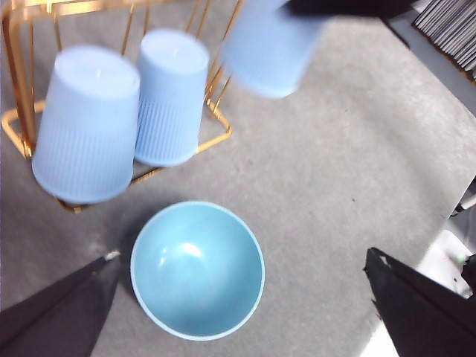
State the gripper-frame displacement from the fingertips to the bowl at (197, 264).
a) 5 centimetres right, 13 centimetres up and 18 centimetres forward
b) 5 centimetres left, 13 centimetres down and 18 centimetres forward
c) 5 centimetres left, 13 centimetres up and 18 centimetres forward
d) 5 centimetres right, 13 centimetres down and 18 centimetres forward
-> b
Please say whether the cup at (83, 158) lies to the right of the robot's hand.
a) No
b) Yes
-> a
Forward gap along the gripper's axis between gripper tips and the cup at (83, 158)?
a) 9 centimetres
b) 3 centimetres
c) 5 centimetres
d) 14 centimetres
-> d
